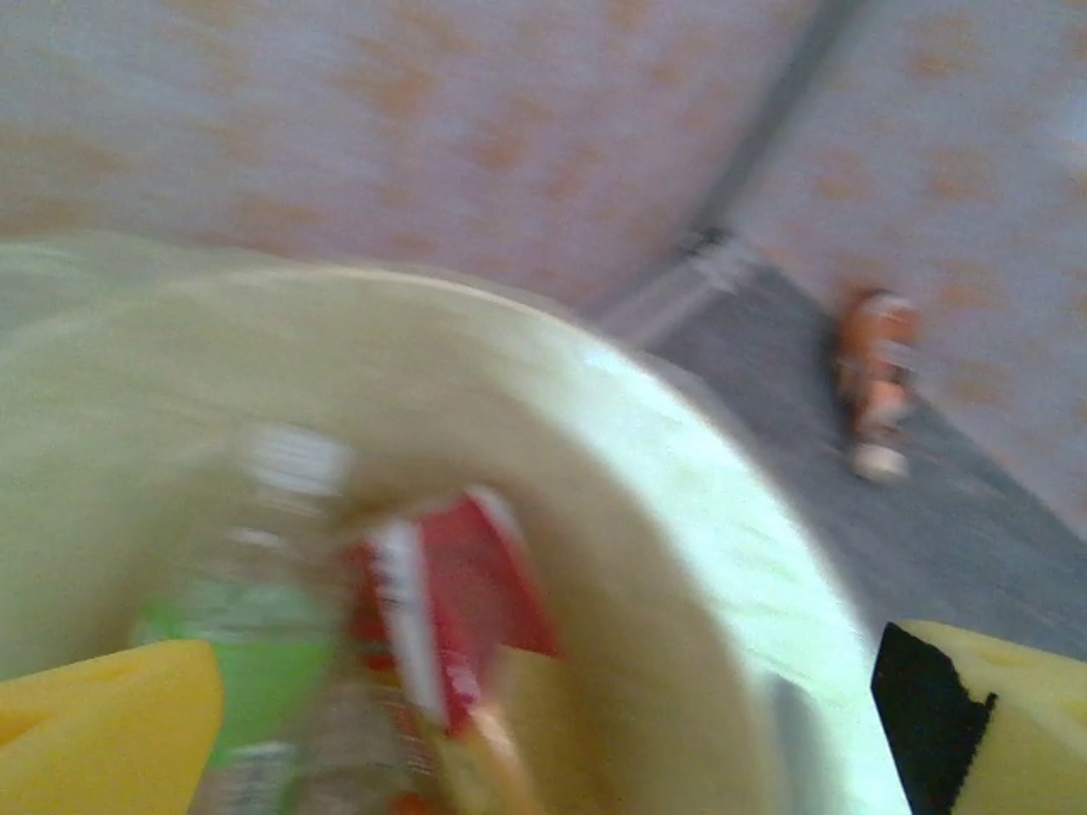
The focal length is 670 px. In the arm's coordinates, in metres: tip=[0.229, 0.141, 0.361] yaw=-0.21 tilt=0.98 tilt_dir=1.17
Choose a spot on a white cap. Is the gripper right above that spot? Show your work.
White cap: at (296, 459)
Spot straight below the gripper: (426, 726)
Error right in the picture ≈ -0.054 m
Error up in the picture ≈ 0.079 m
Picture right, in the arm's axes = (cos(yaw), sin(yaw)) = (cos(-0.21), sin(-0.21)) = (0.978, -0.208)
Picture up, in the arm's axes = (-sin(yaw), cos(yaw)) = (0.208, 0.978)
Move = error right × picture right + error up × picture up = -0.054 × (0.978, -0.208) + 0.079 × (0.208, 0.978) = (-0.036, 0.088) m
Goal = tip + move = (0.229, 0.141) + (-0.036, 0.088) = (0.193, 0.229) m
Distance to move = √((-0.036)² + 0.088²) = 0.095 m
Lined up (within 0.02 m)? 0.095 ≥ 0.02, so no
